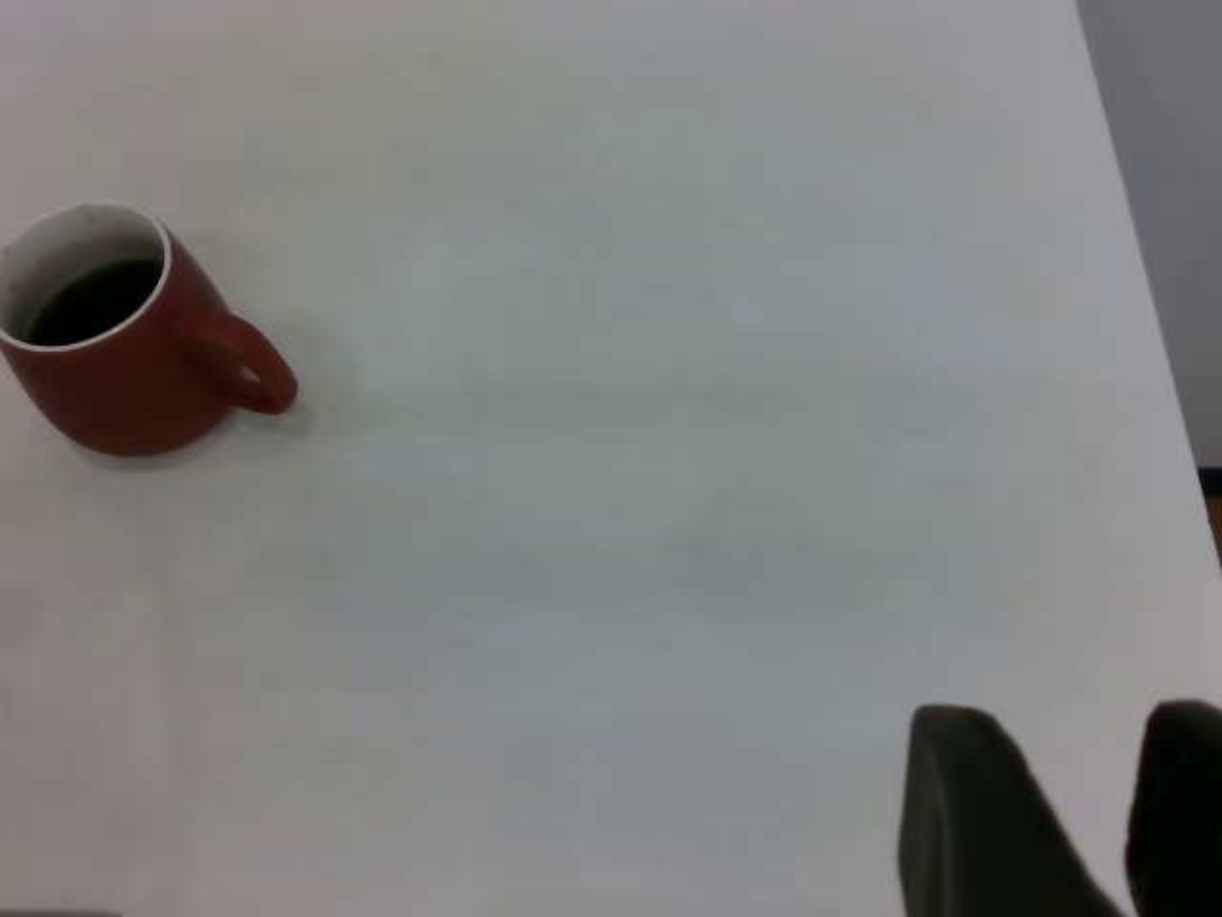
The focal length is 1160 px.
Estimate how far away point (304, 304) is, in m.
0.596
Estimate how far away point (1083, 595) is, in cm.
50.5
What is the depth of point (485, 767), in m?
0.474
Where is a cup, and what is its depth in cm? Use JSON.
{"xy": [115, 373], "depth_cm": 50.4}
